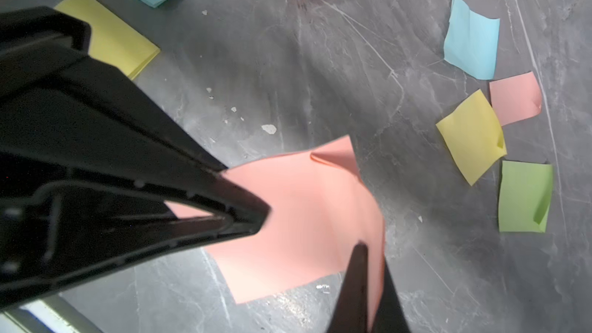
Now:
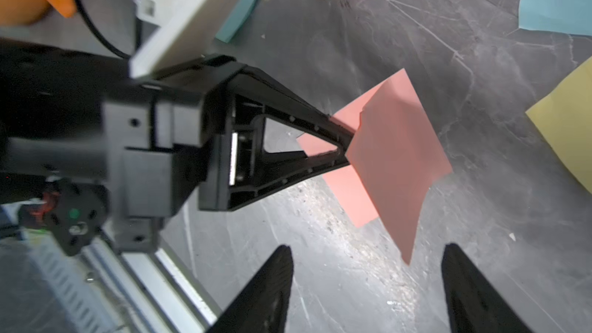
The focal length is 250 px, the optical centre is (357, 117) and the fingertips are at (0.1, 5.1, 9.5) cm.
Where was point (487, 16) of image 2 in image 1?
[416, 48]
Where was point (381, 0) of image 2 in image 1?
[336, 12]
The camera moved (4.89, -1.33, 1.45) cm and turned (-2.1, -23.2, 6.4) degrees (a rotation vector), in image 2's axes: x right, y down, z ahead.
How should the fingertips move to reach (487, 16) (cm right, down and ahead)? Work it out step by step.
In image 1: (416, 48)
Lens distortion: small
Corrected for the turn = (416, 48) rotated by (2.1, 23.2, -6.4) degrees = (532, 9)
Disparity in x = 532 − 487 = 45 px
Pixels from centre = 532 − 357 = 175 px
Depth = (focal length × move right − pixels from centre × move ahead) ÷ disparity = (250 × 4.89 − 175 × 1.45) ÷ 45 = (1222.5 − 253.75) ÷ 45 = 968.75 ÷ 45 = 21.5 cm
Right of the camera ≈ 11.1 cm
Down from the camera ≈ -8.1 cm
From the fingertips = (right, down, depth) − fingertips = (11.1, -8.1, 21.5) − (0.1, 5.1, 9.5) = (11.0, -13.2, 12.0) cm
Between the fingers? no
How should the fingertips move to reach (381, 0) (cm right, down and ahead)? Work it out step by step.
In image 1: (336, 12)
Lens distortion: small
Corrected for the turn = (336, 12) rotated by (2.1, 23.2, -6.4) degrees = (427, -6)
Disparity in x = 427 − 381 = 46 px
Pixels from centre = 427 − 357 = 70 px
Depth = (focal length × move right − pixels from centre × move ahead) ÷ disparity = (250 × 4.89 − 70 × 1.45) ÷ 46 = (1222.5 − 101.5) ÷ 46 = 1121 ÷ 46 = 24.4 cm
Right of the camera ≈ 2.2 cm
Down from the camera ≈ -10.7 cm
From the fingertips = (right, down, depth) − fingertips = (2.2, -10.7, 24.4) − (0.1, 5.1, 9.5) = (2.1, -15.8, 14.9) cm
Between the fingers? no
